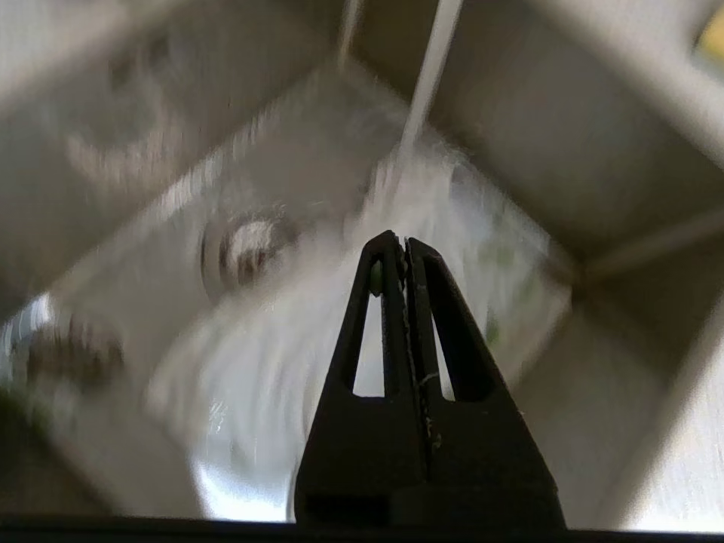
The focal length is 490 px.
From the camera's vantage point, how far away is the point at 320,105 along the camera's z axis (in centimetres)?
53.9

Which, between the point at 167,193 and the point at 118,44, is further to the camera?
the point at 167,193

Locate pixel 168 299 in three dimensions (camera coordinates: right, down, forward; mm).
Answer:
(-182, 26, 452)

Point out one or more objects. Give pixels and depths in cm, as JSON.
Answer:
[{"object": "grey metal sink", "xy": [626, 151], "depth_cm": 43.1}]

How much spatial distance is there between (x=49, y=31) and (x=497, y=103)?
376mm

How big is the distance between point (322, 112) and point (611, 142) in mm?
294

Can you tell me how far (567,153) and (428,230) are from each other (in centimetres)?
15.4

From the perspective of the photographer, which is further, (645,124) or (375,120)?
(375,120)

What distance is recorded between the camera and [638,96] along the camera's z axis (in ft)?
1.283

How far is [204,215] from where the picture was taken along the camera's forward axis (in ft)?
1.589

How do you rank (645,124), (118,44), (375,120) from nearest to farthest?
(118,44) → (645,124) → (375,120)

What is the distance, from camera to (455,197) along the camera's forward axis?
1.769ft

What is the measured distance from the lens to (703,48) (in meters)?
0.394

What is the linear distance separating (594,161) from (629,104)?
6.9 cm

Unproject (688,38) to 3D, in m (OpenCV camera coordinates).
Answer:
(0.272, -0.194, 0.402)

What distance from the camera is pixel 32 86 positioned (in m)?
0.274

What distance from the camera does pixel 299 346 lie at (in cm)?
44.5

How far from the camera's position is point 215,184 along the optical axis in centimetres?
49.3
